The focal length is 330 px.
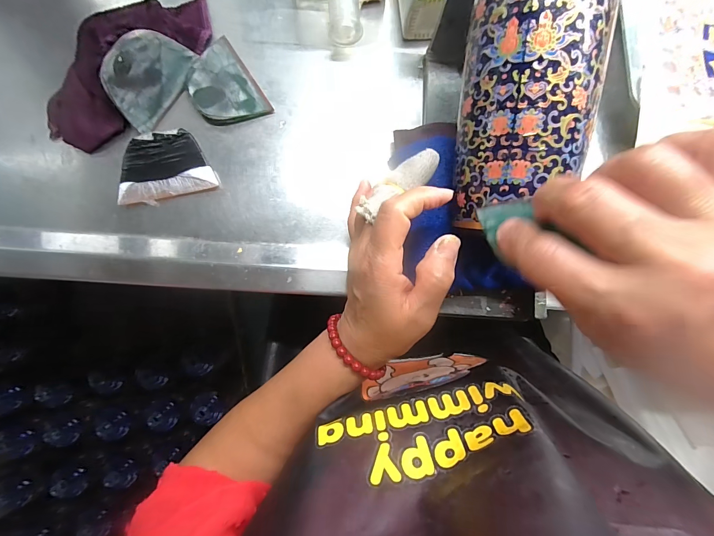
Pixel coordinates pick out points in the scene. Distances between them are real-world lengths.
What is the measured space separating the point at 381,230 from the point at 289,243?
123mm

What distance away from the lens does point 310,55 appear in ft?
1.04

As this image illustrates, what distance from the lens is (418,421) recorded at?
0.683ft

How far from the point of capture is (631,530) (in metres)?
0.16

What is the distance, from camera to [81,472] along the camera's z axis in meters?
0.71

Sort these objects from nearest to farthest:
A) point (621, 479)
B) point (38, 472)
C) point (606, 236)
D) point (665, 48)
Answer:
1. point (606, 236)
2. point (621, 479)
3. point (665, 48)
4. point (38, 472)

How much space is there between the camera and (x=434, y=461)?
0.19m

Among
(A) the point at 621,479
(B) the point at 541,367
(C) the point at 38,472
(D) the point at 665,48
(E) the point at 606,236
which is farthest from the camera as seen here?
(C) the point at 38,472

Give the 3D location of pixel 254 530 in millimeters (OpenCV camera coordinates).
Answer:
(-62, 158, 197)

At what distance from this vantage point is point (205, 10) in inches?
12.38

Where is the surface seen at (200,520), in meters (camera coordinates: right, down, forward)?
(-0.097, 0.158, 0.205)

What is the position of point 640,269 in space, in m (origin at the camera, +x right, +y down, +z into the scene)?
(0.106, 0.001, 0.123)

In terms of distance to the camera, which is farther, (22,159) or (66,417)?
(66,417)

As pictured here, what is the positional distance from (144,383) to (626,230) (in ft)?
2.78

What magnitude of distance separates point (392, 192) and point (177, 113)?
224mm

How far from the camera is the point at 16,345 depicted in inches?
30.08

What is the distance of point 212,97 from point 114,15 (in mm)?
106

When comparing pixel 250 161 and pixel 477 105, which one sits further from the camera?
pixel 250 161

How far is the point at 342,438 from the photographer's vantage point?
0.675 feet

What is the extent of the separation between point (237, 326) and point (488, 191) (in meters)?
0.82

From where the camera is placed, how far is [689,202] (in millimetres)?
120

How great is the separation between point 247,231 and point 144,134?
0.13 meters

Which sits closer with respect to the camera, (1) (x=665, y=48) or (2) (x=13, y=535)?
(1) (x=665, y=48)
